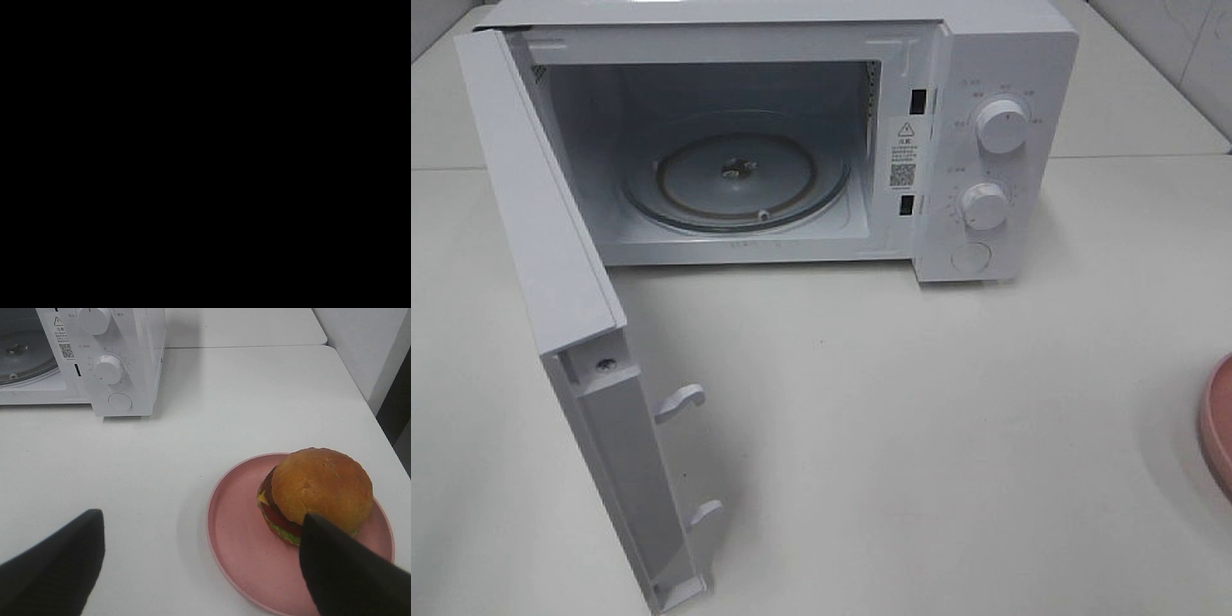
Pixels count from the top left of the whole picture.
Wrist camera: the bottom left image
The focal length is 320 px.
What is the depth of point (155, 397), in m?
0.54
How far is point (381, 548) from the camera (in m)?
0.35
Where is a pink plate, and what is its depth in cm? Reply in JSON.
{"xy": [241, 546], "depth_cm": 36.0}
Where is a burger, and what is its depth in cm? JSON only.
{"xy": [316, 494], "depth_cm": 31.7}
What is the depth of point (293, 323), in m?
0.75
